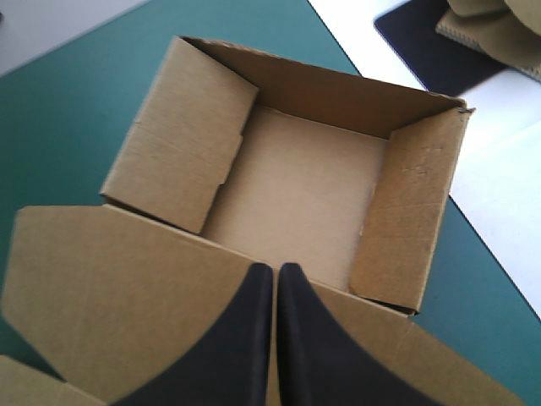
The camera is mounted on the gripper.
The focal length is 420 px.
How far is point <389, 103> from me, looking through this camera (cm)?
37.2 centimeters.
Which has the larger distance to the camera, the spot at <423, 38> or point <212, 142>?
The spot at <423, 38>.
checking depth order, point <235, 13> or point <446, 58> nearer the camera?
Point <446, 58>.
Please determine how far apart point <389, 103> and the spot at <423, 38> are. In cm, please.
18.2 centimeters.
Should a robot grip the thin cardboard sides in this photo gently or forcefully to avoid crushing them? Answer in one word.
Gently
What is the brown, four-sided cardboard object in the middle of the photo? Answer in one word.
Box
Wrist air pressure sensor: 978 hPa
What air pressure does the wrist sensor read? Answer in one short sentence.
The wrist sensor reads 978 hPa.
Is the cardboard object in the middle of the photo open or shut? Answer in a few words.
Open at the top
